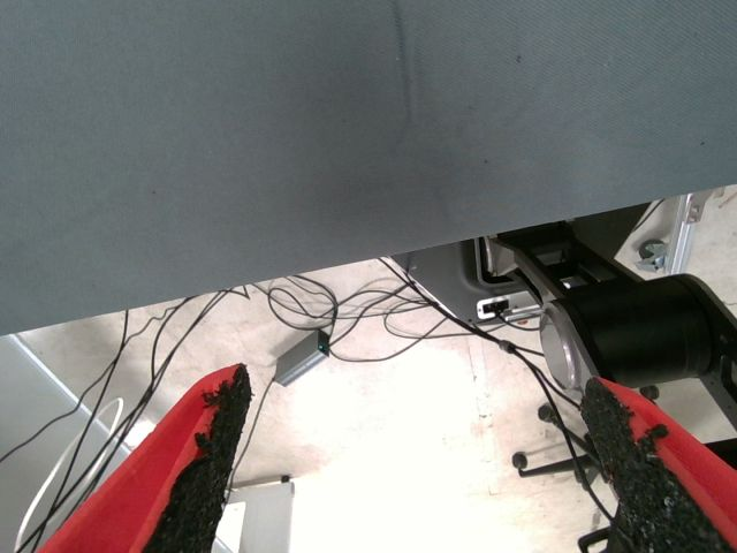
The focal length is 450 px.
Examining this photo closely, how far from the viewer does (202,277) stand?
0.778 ft

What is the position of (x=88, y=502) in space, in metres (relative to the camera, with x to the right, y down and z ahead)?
(-0.039, 0.030, 0.060)

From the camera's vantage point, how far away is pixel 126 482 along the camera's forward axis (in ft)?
0.21

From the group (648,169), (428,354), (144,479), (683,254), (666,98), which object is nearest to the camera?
(144,479)

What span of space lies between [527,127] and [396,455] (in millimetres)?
1859

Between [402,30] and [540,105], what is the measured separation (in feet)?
0.23

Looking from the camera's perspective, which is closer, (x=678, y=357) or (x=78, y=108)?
(x=78, y=108)

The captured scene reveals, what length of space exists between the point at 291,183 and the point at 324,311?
1204mm

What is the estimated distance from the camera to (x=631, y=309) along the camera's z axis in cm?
51.1

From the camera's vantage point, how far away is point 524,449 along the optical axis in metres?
1.92

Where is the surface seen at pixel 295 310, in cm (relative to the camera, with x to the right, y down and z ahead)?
(-25.1, 9.1, 138.9)

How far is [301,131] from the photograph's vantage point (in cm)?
19.6

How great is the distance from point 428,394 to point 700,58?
1.55 m

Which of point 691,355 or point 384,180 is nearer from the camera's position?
point 384,180

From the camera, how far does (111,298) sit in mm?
242

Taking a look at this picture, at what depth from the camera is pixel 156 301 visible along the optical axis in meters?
0.25

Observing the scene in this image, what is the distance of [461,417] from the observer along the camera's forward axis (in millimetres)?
1751

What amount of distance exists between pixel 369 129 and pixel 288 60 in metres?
0.04

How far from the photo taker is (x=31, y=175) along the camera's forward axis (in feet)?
0.65

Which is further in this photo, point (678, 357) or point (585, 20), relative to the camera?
point (678, 357)

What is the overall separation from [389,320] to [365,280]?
0.574ft

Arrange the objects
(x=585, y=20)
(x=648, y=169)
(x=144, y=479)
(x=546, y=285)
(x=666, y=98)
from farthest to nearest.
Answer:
(x=546, y=285), (x=648, y=169), (x=666, y=98), (x=585, y=20), (x=144, y=479)

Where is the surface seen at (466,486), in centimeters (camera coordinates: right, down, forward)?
(42.2, 95.7, 207.5)
